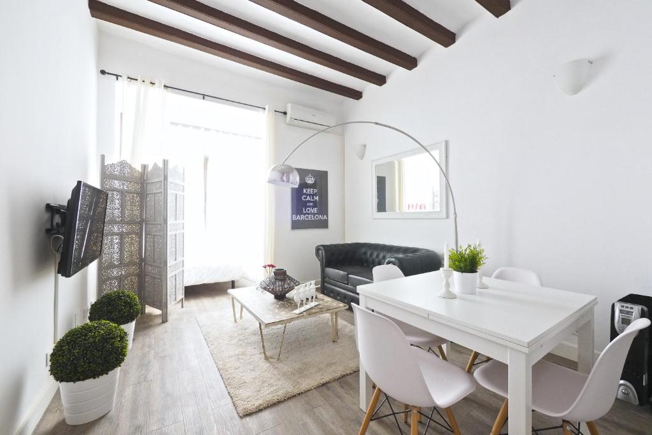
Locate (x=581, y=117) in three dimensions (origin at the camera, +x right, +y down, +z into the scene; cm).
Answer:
(215, -84, 230)

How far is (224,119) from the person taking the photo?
15.3 ft

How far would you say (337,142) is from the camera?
5199 millimetres

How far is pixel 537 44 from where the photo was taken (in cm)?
257

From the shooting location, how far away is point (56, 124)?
6.33 feet

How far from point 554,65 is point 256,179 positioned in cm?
398

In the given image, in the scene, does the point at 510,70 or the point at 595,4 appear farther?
the point at 510,70

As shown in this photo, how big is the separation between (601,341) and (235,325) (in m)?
3.39

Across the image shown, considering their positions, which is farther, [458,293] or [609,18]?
[609,18]

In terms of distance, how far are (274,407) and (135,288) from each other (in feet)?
8.59

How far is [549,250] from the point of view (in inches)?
98.8

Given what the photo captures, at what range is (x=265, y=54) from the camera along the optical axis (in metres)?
3.78

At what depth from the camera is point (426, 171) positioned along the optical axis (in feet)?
11.9

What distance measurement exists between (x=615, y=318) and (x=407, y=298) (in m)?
1.48

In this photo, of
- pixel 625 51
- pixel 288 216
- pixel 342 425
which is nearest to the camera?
pixel 342 425

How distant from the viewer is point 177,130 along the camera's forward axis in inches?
176

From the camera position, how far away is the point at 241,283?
498cm

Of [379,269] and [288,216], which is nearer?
[379,269]

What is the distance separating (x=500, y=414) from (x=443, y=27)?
3.64m

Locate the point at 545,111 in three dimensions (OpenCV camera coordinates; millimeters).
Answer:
(2018, -969, 2516)

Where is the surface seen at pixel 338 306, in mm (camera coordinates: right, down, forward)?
(120, 856, 2652)

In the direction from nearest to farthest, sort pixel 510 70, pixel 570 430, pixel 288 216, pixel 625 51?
pixel 570 430
pixel 625 51
pixel 510 70
pixel 288 216

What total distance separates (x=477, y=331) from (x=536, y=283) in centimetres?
119
